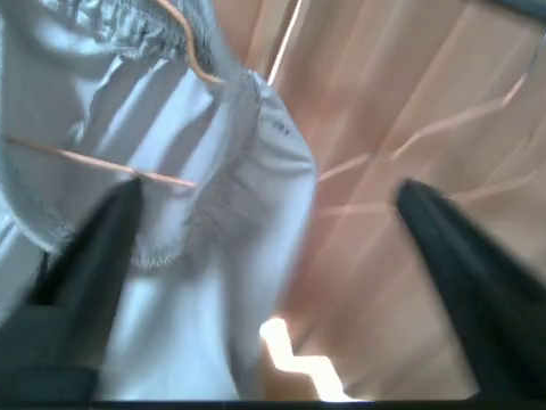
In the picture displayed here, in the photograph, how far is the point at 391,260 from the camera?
917 millimetres

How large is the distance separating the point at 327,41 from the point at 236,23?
0.200 metres

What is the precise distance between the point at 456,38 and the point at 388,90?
135 millimetres

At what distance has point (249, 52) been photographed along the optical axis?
2.585 ft

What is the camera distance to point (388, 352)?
107.6cm

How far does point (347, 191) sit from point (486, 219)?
0.927 feet

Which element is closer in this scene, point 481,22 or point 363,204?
point 481,22

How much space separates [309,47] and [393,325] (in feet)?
2.450

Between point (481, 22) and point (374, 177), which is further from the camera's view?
point (374, 177)

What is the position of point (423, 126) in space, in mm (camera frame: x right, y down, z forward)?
(292, -151, 732)

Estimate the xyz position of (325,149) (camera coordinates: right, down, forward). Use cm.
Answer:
(11.8, -12.4, 83.4)

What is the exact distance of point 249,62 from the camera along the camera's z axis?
0.799m

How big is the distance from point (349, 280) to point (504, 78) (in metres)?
0.590

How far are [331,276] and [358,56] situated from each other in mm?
585

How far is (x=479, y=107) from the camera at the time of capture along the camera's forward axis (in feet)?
2.211

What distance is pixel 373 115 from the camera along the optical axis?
752 millimetres

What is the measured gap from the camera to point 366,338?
109.4cm

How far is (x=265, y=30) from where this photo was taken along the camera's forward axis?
749 millimetres

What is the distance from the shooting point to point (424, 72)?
67.1 cm

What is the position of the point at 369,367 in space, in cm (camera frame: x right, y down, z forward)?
(29.4, 49.8, 114.5)
